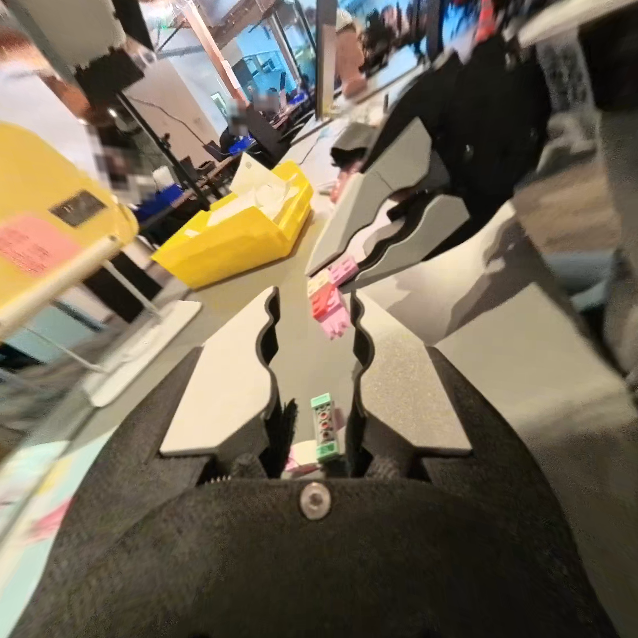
**I want to know how far point [563, 421] is from the camera. I need it in centimetres.**
14.5 cm

**Tell me the distance from the camera to point [348, 35]. I need it in centimetres.**
155.6 cm

**What's the z-distance of point [210, 360] from the camera? I need it in centimetres.**
8.7 cm

**what depth is point [625, 599] at
I need it in centimetres.**
10.1 cm

**Camera distance of point [47, 187]? I need it in centimetres.**
42.2 cm

**I'd like the distance from the camera to point [91, 309]. I need it in centimetres.**
353.0 cm

**Camera-to-point [584, 208] range? I need it in centimetres.**
113.3 cm

**What is the true 3D distance from point [348, 35] to point [91, 309]? I need it in centimetres.**
403.8 cm

